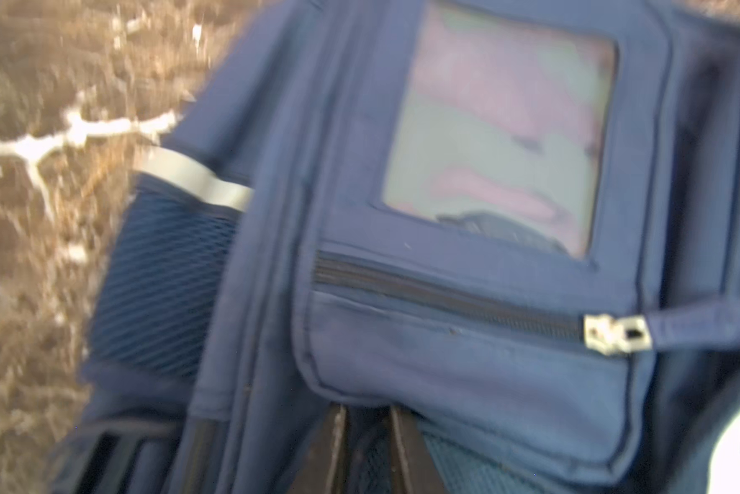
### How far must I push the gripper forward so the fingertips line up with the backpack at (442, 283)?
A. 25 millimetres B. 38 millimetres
A

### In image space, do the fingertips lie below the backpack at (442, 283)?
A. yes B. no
A

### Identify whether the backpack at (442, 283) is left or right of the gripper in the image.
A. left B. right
B

